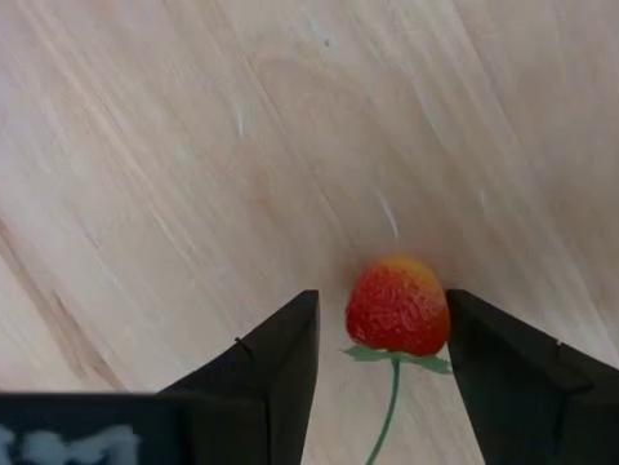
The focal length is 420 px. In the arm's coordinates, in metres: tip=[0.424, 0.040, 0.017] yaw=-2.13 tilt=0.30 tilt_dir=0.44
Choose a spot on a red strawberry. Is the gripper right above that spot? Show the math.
Red strawberry: at (397, 320)
Spot straight below the gripper: (384, 307)
Error right in the picture: about 0.005 m
Error up in the picture: about 0.002 m
Picture right, in the arm's axes = (cos(yaw), sin(yaw)) = (cos(-2.13), sin(-2.13)) = (-0.531, -0.848)
Picture up, in the arm's axes = (-sin(yaw), cos(yaw)) = (0.848, -0.531)
Move = error right * picture right + error up * picture up = 0.005 * (-0.531, -0.848) + 0.002 * (0.848, -0.531) = (-0.001, -0.005) m
Goal = tip + move = (0.424, 0.040) + (-0.001, -0.005) = (0.423, 0.035) m
Distance to move = sqrt((-0.001)^2 + (-0.005)^2) = 0.005 m
Lined up (within 0.02 m)? 0.005 < 0.02, so yes
